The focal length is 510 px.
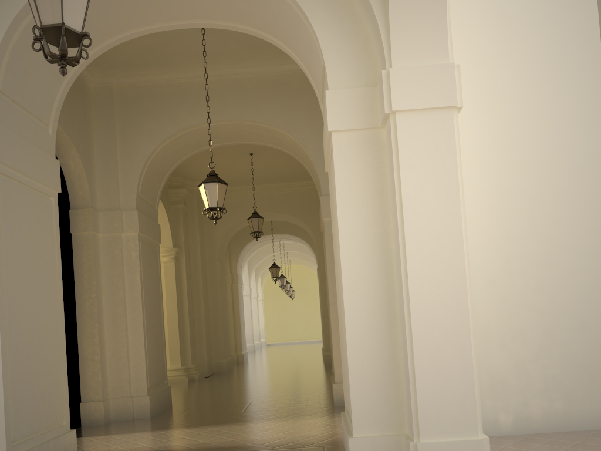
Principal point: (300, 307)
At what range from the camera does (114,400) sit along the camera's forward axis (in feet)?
31.9

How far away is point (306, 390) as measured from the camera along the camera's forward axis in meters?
12.3

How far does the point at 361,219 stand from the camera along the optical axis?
5.30 meters

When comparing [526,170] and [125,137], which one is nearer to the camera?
[526,170]

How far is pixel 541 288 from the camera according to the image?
21.7 feet

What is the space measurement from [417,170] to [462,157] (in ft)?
7.04

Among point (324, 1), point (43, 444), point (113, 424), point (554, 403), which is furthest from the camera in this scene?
point (113, 424)

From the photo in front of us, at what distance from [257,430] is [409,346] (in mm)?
3853

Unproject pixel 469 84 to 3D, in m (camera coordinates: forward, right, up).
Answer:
(6.72, 2.21, 2.92)

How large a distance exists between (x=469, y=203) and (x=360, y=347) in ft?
9.03

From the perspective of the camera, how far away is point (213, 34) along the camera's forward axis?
871 cm

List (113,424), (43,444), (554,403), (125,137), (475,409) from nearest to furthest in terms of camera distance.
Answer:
1. (475,409)
2. (43,444)
3. (554,403)
4. (113,424)
5. (125,137)

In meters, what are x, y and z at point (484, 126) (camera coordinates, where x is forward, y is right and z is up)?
(6.70, 2.40, 2.36)

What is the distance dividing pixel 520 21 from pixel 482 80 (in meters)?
0.92

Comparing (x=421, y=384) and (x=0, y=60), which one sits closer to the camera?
(x=421, y=384)

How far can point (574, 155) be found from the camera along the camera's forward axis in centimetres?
666

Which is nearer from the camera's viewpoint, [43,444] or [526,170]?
[43,444]

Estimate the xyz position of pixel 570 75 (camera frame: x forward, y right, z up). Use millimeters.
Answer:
(6685, 3515, 3017)

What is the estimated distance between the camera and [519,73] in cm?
670

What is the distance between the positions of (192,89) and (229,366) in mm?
11084

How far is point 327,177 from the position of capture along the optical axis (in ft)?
32.3

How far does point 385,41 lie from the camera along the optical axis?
196 inches

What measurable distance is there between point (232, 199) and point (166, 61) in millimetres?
9018
